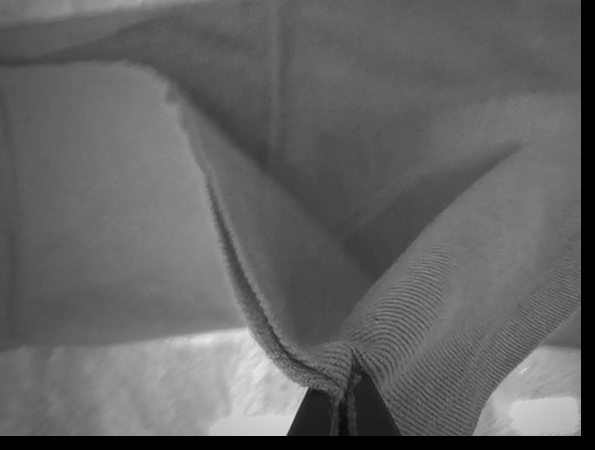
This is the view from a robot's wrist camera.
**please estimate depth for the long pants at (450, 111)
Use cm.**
28.2

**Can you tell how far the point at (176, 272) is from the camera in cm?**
35.9

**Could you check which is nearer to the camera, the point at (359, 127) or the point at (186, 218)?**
point at (359, 127)

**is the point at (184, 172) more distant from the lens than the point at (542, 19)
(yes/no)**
Yes.

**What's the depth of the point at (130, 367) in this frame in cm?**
39.6

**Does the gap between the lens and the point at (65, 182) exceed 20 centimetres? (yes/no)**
Yes.

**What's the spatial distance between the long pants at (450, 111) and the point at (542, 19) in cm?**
7.0

